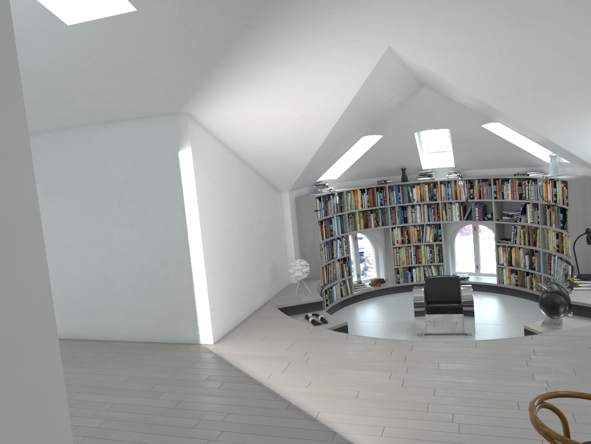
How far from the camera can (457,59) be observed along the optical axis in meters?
4.39

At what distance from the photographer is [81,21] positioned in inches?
162

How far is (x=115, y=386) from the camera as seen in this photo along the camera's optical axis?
4.93m

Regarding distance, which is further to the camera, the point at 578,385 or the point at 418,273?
the point at 418,273

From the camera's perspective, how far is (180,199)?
5.73m

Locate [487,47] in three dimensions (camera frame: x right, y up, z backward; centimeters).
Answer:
(158, 130, -420)

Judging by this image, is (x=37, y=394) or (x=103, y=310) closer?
(x=37, y=394)

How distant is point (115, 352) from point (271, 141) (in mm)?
3053

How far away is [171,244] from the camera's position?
5.84m

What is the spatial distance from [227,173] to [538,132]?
364 cm

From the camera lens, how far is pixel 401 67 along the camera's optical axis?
5.33m

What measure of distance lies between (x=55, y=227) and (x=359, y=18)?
15.0ft

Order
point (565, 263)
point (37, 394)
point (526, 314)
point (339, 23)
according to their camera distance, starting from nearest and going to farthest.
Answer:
point (37, 394) → point (339, 23) → point (565, 263) → point (526, 314)

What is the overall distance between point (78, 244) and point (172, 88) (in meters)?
2.49

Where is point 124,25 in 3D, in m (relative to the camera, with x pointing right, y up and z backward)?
(-1.38, 1.46, -4.13)

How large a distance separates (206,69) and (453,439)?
364 cm

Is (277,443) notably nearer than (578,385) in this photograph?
Yes

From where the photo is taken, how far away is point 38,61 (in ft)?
15.4

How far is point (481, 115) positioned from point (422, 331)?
10.6 feet

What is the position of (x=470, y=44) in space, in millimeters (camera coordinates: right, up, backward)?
(1427, 1320, -4167)

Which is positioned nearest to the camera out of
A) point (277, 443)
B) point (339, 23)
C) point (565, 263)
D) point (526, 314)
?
point (277, 443)

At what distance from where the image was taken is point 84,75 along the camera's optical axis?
491cm

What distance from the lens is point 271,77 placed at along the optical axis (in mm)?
4789
